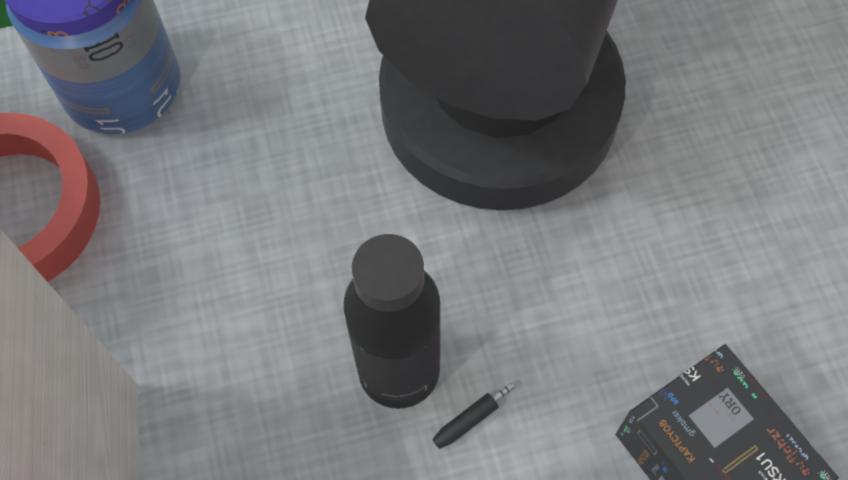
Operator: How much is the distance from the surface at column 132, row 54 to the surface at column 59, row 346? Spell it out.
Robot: nineteen centimetres
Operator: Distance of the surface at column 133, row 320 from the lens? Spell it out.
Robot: fifty-seven centimetres
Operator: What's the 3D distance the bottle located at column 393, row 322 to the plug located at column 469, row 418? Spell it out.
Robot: eleven centimetres
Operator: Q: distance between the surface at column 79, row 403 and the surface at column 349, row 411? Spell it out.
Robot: fifteen centimetres
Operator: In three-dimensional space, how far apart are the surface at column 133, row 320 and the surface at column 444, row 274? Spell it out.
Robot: seventeen centimetres
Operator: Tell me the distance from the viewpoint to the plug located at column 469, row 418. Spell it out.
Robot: fifty-four centimetres
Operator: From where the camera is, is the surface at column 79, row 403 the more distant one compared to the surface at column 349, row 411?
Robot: no
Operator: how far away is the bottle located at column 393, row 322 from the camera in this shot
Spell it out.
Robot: forty-five centimetres
